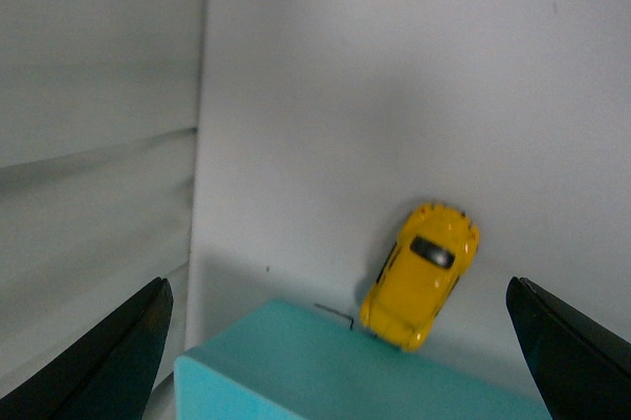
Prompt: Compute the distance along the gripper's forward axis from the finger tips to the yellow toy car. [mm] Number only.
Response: 118

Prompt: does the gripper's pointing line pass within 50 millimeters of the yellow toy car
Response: No

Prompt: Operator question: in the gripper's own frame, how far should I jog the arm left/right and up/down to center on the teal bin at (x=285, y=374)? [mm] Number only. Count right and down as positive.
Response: [-15, 161]

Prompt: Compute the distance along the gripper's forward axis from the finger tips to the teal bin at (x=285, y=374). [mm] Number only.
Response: 93

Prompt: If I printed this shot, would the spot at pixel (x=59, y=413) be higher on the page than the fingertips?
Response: No

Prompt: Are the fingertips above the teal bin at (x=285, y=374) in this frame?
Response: Yes

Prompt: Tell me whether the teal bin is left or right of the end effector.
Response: left

